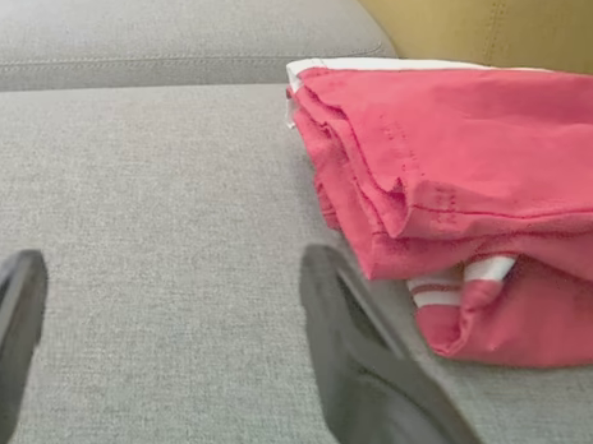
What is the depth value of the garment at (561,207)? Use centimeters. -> 22.8 cm or so.
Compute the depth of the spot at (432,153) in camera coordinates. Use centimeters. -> Close to 25.4 cm.
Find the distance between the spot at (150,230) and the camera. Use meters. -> Roughly 0.279 m from the viewpoint.
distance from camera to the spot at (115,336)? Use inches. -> 8.9 in or so.
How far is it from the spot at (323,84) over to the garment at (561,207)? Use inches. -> About 5.0 in.
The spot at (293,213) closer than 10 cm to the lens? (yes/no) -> No
